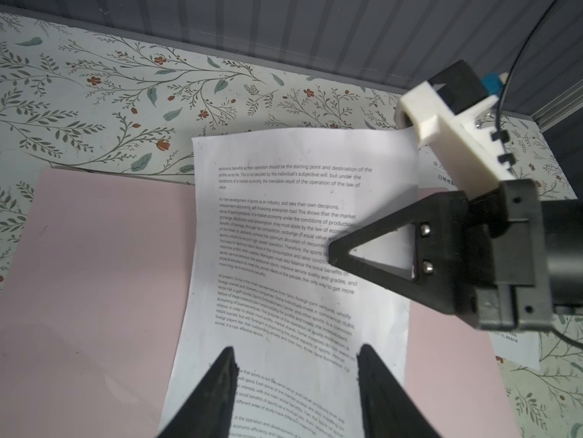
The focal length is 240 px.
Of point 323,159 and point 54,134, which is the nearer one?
point 323,159

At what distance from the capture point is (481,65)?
50.9 centimetres

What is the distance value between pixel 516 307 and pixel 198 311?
0.836 ft

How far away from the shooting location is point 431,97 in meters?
0.157

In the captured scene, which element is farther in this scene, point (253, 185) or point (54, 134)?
point (54, 134)

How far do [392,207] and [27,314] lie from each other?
1.081ft

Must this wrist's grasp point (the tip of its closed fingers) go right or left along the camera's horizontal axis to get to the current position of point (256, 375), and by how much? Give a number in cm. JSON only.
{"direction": "left", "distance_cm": 3.4}

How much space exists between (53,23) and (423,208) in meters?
0.527

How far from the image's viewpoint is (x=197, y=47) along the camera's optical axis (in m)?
0.409

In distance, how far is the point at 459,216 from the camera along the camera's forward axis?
14.1 centimetres

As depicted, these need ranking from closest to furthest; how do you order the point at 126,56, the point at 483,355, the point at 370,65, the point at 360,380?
1. the point at 360,380
2. the point at 483,355
3. the point at 126,56
4. the point at 370,65

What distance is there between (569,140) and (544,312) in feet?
2.606

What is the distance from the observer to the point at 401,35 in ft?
1.461

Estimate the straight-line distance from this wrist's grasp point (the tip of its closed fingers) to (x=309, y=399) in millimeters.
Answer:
148

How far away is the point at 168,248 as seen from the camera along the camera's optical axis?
0.280 meters

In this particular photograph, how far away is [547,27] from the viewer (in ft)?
1.465

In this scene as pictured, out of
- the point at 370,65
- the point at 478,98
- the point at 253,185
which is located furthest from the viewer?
the point at 370,65

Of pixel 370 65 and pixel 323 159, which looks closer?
pixel 323 159

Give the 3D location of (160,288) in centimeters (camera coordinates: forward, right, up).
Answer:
(26.3, -13.9, -6.9)

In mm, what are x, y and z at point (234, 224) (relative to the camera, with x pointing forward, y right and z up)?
(222, -51, -5)

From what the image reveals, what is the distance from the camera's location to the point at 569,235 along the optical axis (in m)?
0.122

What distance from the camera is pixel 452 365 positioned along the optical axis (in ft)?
1.015

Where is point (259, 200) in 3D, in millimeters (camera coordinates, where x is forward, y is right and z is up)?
(210, -27, 15)

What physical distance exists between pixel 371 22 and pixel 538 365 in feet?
1.840

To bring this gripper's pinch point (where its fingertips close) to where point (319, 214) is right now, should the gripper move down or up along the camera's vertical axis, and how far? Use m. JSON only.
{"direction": "up", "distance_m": 0.054}

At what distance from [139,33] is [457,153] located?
1.577ft

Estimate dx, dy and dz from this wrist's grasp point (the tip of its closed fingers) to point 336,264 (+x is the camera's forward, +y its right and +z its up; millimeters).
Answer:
(80, 31, 21)
